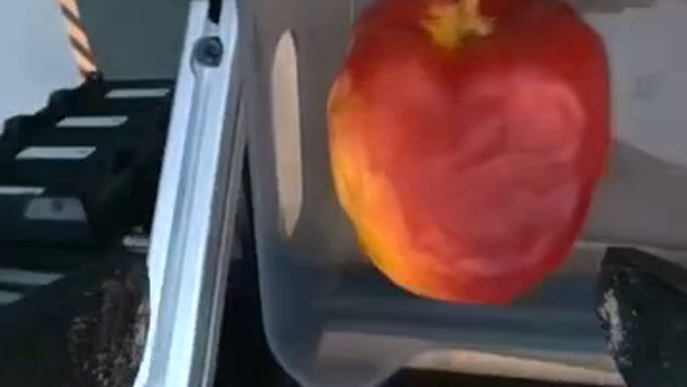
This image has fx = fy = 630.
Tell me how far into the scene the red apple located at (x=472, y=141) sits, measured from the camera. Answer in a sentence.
From the viewpoint of this photo, the red apple located at (x=472, y=141) is 5.3 inches away.
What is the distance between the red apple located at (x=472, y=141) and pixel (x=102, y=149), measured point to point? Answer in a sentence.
Between the red apple located at (x=472, y=141) and pixel (x=102, y=149), the distance is 9.8 inches.
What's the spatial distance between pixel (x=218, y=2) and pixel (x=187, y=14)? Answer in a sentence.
Taking depth into account, pixel (x=218, y=2) and pixel (x=187, y=14) are 1.0 inches apart.
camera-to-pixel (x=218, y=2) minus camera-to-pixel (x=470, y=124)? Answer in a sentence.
The offset in depth of pixel (x=218, y=2) relative to pixel (x=470, y=124) is 2.9 inches.
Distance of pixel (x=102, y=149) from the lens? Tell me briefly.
Pixel (x=102, y=149) sits 12.9 inches from the camera.
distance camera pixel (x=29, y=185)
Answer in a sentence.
From the viewpoint of this photo, pixel (x=29, y=185) is 12.1 inches away.
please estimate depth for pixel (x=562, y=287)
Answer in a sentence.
From where the picture was taken, pixel (x=562, y=287) is about 8.2 inches away.
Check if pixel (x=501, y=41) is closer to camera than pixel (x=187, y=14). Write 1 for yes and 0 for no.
1
